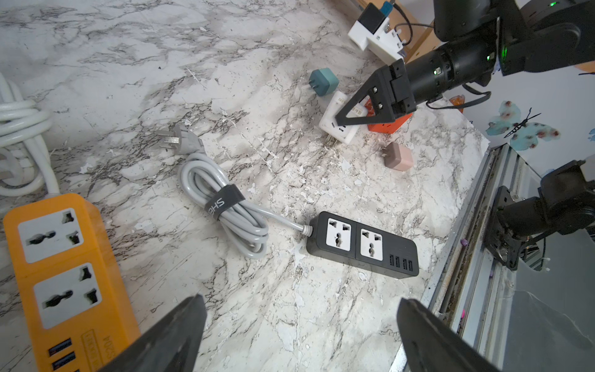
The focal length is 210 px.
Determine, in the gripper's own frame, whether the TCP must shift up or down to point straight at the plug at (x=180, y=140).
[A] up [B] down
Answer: A
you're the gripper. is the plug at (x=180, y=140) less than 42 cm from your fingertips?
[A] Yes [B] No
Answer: A
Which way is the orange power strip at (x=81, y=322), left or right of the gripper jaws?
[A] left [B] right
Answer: A
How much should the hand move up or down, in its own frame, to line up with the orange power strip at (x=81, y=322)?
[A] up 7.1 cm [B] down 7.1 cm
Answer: B
